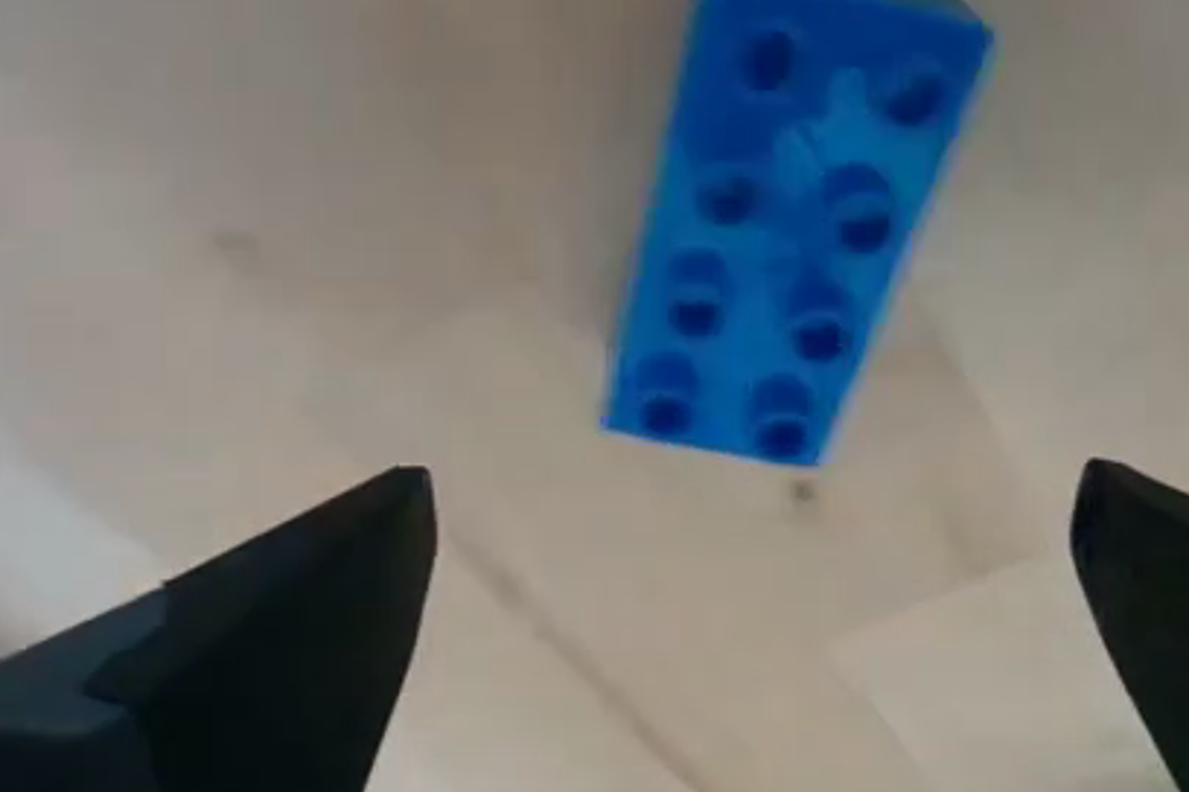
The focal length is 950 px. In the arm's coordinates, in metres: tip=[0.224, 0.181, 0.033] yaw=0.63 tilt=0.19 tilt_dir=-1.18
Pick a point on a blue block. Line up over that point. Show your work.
Blue block: pixel (797, 190)
Going straight down, the gripper lands at: (767, 370)
Gap right in the image ≈ 0.003 m
Gap up in the image ≈ 0.028 m
Image right, in the arm's axes = (cos(yaw), sin(yaw)) = (cos(0.63), sin(0.63)) = (0.808, 0.589)
Image up, in the arm's axes = (-sin(yaw), cos(yaw)) = (-0.589, 0.808)
Move = gap right × image right + gap up × image up = 0.003 × (0.808, 0.589) + 0.028 × (-0.589, 0.808) = (-0.014, 0.024) m
Goal = tip + move = (0.224, 0.181) + (-0.014, 0.024) = (0.210, 0.205) m
Distance to move = √((-0.014)² + 0.024²) = 0.028 m
Already lined up (within 0.02 m)? 0.028 ≥ 0.02, so no
